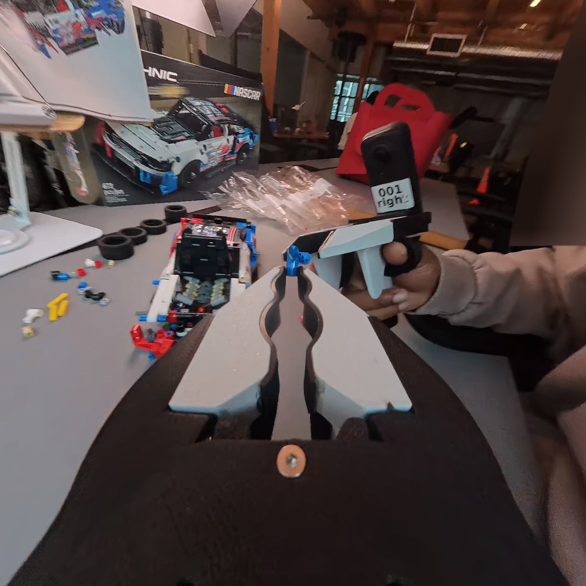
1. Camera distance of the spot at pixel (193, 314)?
0.241 metres.
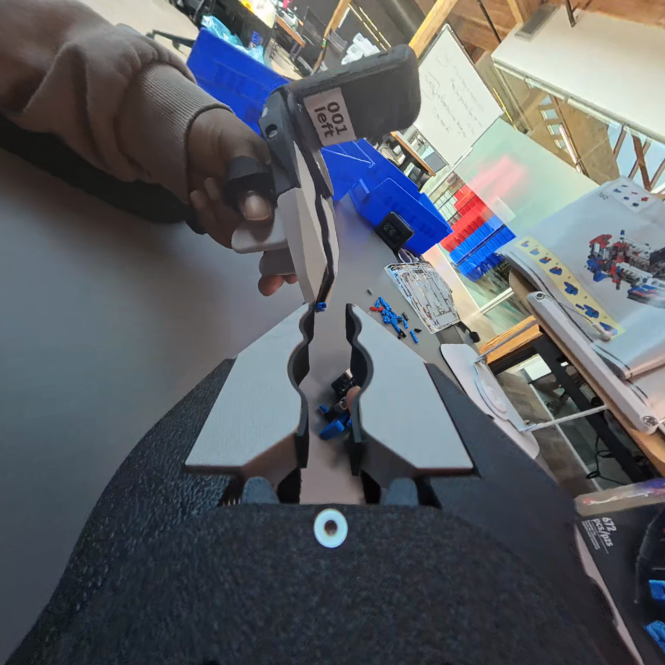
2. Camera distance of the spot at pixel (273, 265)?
0.202 metres.
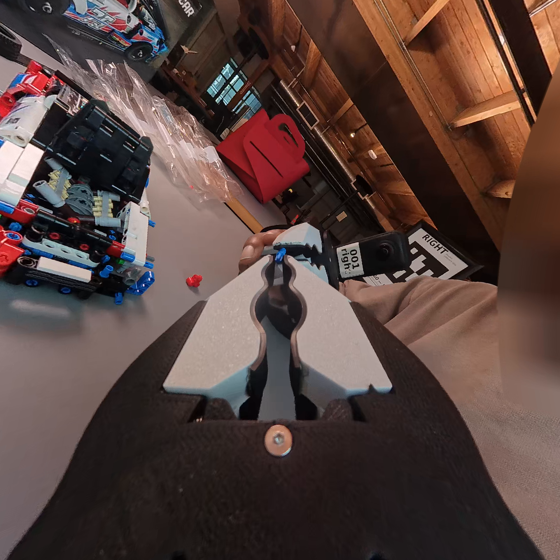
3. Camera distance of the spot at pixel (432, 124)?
3.426 metres.
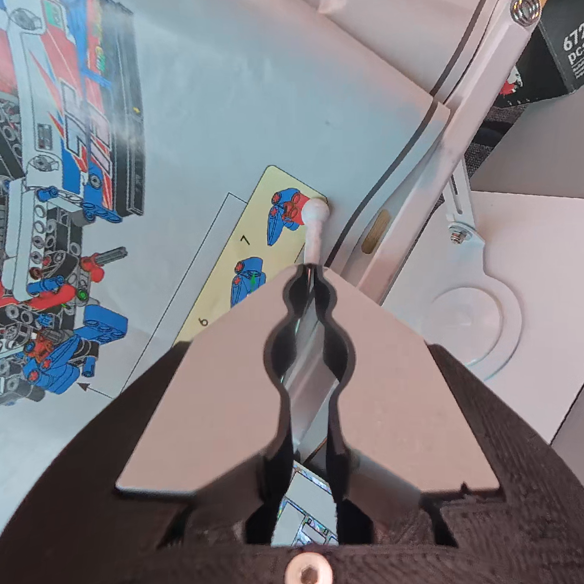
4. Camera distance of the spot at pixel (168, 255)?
0.145 metres.
